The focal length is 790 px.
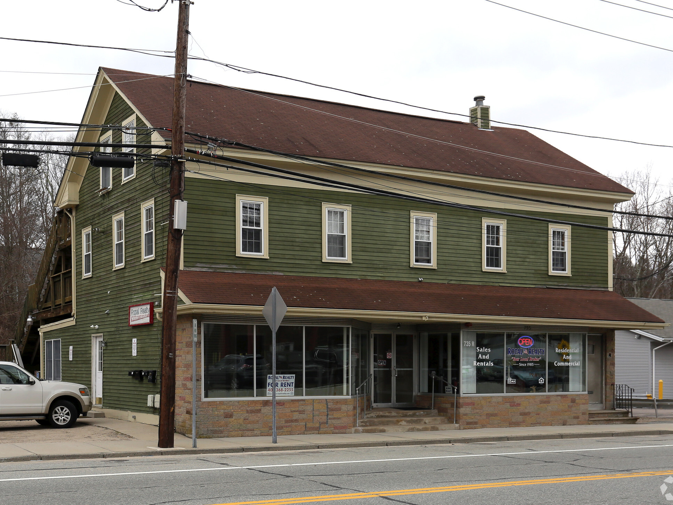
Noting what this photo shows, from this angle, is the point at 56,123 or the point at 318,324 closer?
the point at 56,123

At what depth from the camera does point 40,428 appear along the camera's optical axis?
1915 cm

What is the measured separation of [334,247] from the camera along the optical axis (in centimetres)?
2141

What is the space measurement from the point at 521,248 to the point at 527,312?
2898mm

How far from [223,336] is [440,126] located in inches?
524

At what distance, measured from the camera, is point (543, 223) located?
24.4m

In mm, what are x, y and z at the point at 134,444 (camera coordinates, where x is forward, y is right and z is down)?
(15986, -4107, 3895)

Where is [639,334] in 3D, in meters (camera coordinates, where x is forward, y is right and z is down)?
(34.23, 13.15, 3.56)

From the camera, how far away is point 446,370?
2157 cm

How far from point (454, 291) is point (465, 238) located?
1880 mm

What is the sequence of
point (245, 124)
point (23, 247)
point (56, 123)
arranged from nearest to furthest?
1. point (56, 123)
2. point (245, 124)
3. point (23, 247)

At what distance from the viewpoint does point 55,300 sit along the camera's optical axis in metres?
28.6

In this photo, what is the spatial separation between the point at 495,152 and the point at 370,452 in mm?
14033

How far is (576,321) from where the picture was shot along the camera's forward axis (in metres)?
22.1

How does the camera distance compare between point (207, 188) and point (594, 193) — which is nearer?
point (207, 188)

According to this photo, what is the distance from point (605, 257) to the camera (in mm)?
25484

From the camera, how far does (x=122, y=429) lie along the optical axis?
19.2 metres

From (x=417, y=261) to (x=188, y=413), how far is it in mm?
8117

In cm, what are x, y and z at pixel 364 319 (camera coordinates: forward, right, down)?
(1978, 72, 168)

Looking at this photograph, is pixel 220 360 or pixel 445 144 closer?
pixel 220 360

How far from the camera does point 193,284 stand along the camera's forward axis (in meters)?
18.3

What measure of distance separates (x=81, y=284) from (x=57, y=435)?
929cm

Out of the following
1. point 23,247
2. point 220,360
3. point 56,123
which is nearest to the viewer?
point 56,123
